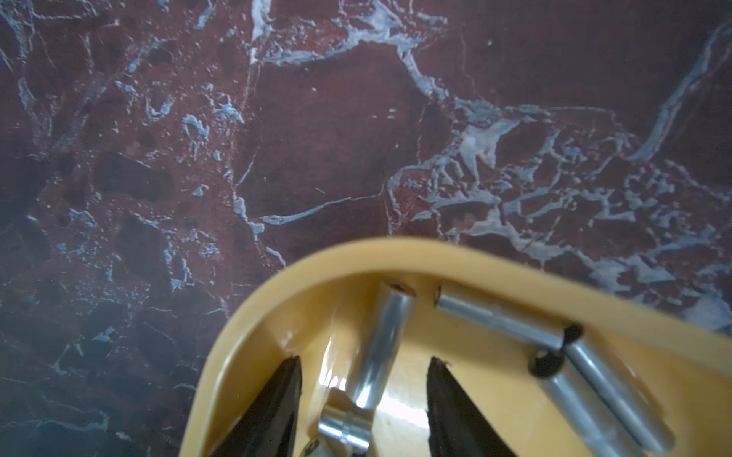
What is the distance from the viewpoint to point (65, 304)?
0.155 m

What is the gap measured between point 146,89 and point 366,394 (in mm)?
180

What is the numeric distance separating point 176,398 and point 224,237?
0.091m

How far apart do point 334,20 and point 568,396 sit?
6.81 inches

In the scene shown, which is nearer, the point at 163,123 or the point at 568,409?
the point at 568,409

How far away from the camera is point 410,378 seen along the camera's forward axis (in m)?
0.114

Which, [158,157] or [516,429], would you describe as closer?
[516,429]

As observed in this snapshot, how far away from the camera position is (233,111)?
12.8 centimetres

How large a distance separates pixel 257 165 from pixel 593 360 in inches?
6.23

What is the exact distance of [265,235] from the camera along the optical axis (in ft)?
0.423

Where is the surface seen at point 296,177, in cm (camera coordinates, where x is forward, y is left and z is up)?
(12.4, 3.1, 2.2)

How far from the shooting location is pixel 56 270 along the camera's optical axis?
0.509 feet

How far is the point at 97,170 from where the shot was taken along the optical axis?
146mm

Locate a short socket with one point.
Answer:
(343, 429)

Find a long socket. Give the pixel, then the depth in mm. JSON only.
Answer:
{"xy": [387, 336], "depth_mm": 104}

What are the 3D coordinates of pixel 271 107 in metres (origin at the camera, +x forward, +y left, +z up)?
(0.125, 0.043, 0.053)

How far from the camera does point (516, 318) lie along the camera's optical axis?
0.097m

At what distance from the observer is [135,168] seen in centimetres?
14.1

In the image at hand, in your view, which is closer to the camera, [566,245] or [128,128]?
[566,245]
